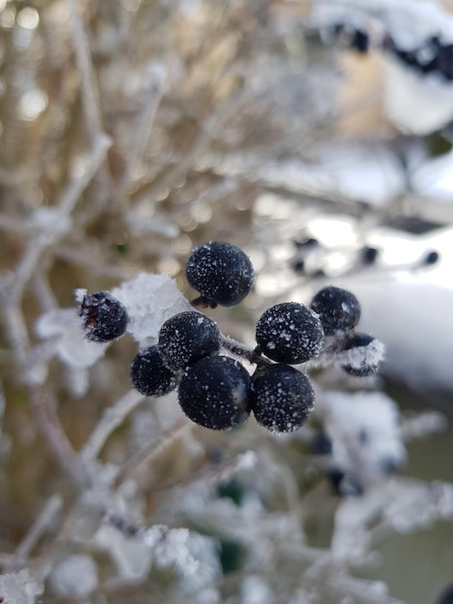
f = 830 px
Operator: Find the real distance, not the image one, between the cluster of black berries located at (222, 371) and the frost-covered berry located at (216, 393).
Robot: 0.2 centimeters
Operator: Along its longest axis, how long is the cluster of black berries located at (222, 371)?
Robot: 3.0 centimeters
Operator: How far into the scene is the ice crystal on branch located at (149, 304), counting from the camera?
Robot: 9.5 centimeters
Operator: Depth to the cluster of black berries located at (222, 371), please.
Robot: 8.2 centimeters
